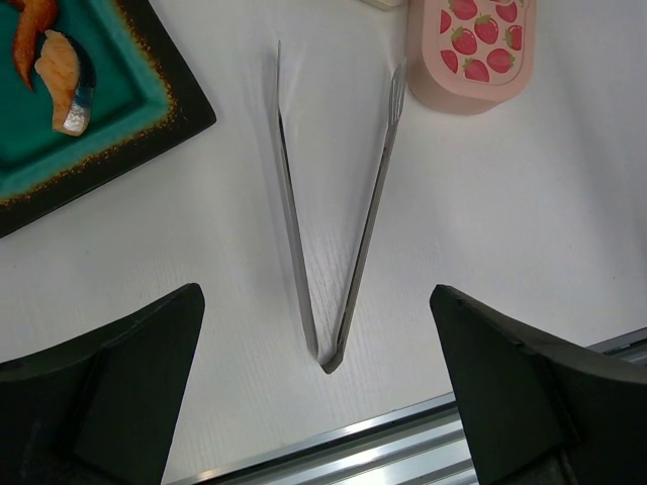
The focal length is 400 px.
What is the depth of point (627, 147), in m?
0.405
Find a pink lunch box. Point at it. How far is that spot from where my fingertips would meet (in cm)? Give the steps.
Where the fingertips would meet: pixel (320, 297), depth: about 14.9 cm
Pink lunch box: pixel (470, 47), depth: about 32.3 cm
Forward = object depth - fingertip depth = 32.3 - 14.9 = 17.4 cm
Right of the fingertips: about 12.2 cm
Down from the fingertips: about -18.3 cm
Total distance = sqrt(forward^2 + right^2 + down^2) = sqrt(17.4^2 + 12.2^2 + (-18.3)^2) = 28.0 cm
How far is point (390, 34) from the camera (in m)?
0.361
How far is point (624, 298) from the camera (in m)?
0.402
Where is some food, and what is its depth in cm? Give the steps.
Position in the image: (66, 70)
Edges: (53, 31), (83, 131)
Size in the image = sqrt((83 - 53)^2 + (131 - 31)^2) = 104 px
Real size: about 7.5 cm
Depth = focal length * real size / size in the image = 400 * 7.5 / 104 = 28.8 cm
